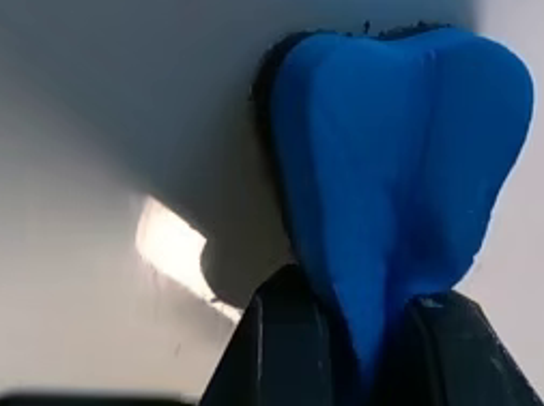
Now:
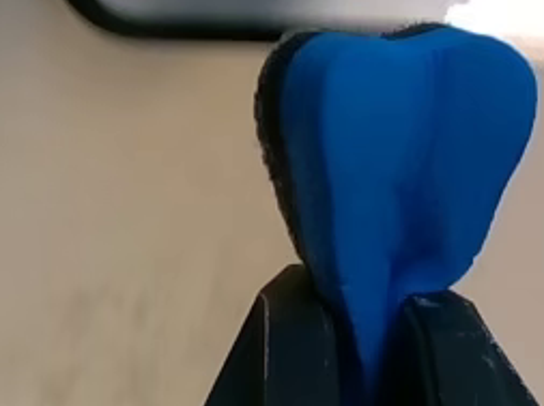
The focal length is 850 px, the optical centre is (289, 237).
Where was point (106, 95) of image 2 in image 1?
out of view
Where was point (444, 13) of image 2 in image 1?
out of view
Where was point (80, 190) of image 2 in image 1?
out of view
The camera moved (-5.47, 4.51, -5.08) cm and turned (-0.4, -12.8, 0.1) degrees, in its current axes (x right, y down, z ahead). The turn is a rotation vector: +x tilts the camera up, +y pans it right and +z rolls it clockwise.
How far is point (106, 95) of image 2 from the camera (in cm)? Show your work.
In image 1: out of view, so can't triangulate
Estimated depth ~ 18.8 cm
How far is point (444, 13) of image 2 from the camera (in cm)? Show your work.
In image 1: out of view, so can't triangulate
Estimated depth ~ 18.2 cm
